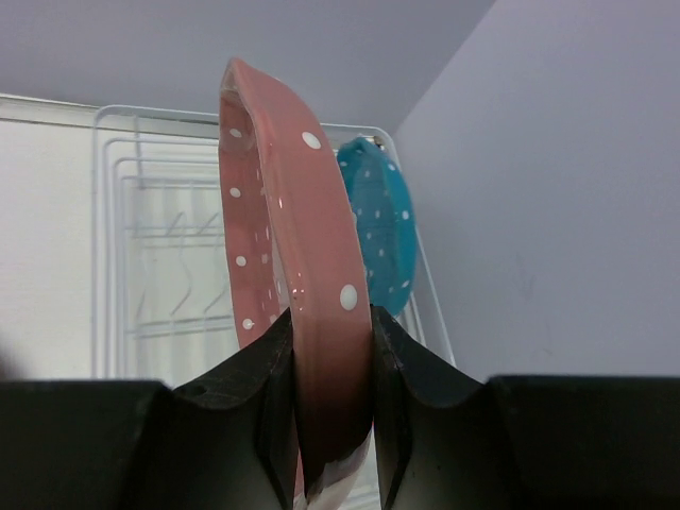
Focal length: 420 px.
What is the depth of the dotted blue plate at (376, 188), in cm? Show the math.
Actual span ~ 16.1 cm
Edge pixels: (364, 138), (403, 306)
Span in pixels = sqrt((403 - 364)**2 + (306 - 138)**2) = 172 px
Depth = focal length * actual span / span in pixels = 420 * 16.1 / 172 = 39.3 cm
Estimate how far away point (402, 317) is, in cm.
52.7
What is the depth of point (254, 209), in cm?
24.0
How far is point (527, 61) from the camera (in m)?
0.414
